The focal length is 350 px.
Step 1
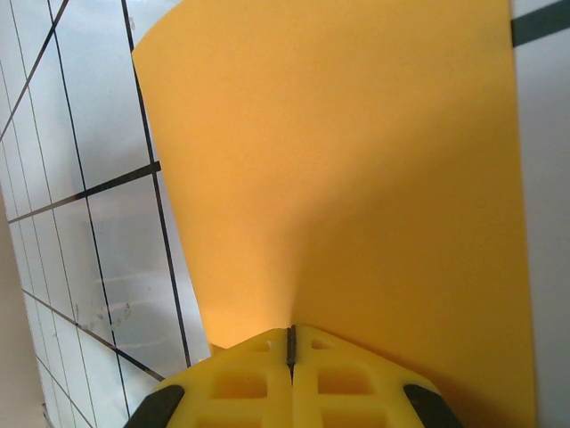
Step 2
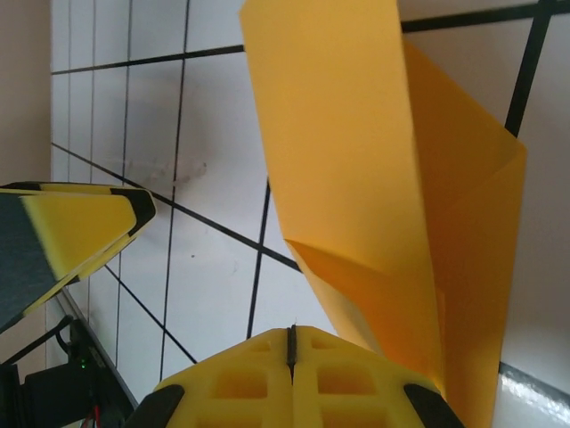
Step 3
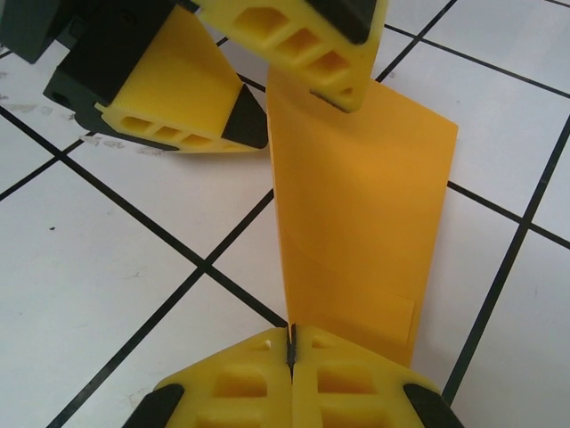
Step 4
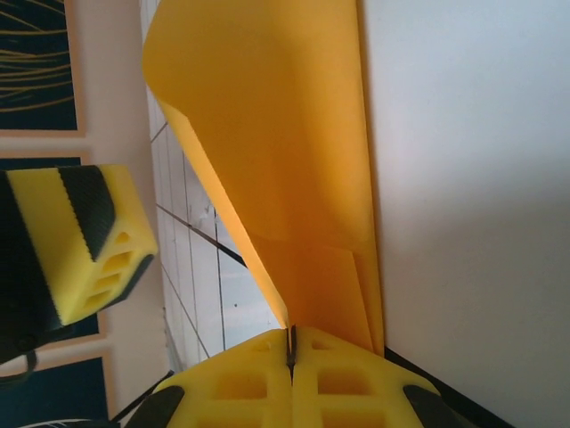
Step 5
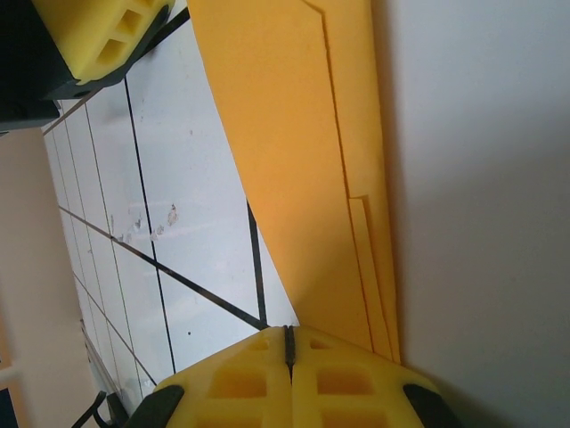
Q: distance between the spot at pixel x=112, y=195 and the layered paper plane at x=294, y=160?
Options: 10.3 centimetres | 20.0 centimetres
20.0 centimetres
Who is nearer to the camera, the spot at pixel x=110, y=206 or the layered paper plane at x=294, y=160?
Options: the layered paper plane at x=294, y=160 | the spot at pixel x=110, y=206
the layered paper plane at x=294, y=160
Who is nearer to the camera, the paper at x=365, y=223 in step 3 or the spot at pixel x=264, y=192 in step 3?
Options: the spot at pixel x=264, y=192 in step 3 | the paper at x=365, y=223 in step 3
the paper at x=365, y=223 in step 3
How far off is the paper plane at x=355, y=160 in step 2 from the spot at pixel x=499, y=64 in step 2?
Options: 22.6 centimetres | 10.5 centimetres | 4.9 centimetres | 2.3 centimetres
4.9 centimetres
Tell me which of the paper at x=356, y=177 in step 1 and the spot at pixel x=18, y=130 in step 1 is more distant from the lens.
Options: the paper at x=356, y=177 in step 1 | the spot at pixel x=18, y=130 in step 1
the spot at pixel x=18, y=130 in step 1
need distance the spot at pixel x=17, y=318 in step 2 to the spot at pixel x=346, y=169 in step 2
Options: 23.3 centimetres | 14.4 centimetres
14.4 centimetres
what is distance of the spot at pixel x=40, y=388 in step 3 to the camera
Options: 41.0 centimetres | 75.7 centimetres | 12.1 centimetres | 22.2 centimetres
12.1 centimetres
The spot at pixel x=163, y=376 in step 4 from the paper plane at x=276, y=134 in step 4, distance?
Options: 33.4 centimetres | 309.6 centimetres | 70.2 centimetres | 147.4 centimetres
70.2 centimetres
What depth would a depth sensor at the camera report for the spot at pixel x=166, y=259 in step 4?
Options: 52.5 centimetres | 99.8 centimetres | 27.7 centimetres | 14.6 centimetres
52.5 centimetres
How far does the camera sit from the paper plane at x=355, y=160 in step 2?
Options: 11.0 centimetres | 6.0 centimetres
11.0 centimetres
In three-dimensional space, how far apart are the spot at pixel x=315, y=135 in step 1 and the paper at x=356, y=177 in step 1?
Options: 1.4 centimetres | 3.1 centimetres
1.4 centimetres
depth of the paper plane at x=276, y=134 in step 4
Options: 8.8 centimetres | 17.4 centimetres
8.8 centimetres
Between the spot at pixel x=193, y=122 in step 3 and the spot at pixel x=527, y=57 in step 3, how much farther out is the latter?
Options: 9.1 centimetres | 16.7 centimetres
9.1 centimetres
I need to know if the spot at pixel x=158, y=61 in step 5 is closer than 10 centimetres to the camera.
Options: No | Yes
No
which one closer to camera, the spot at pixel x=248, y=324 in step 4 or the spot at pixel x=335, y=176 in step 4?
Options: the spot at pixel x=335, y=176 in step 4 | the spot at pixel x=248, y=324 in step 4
the spot at pixel x=335, y=176 in step 4
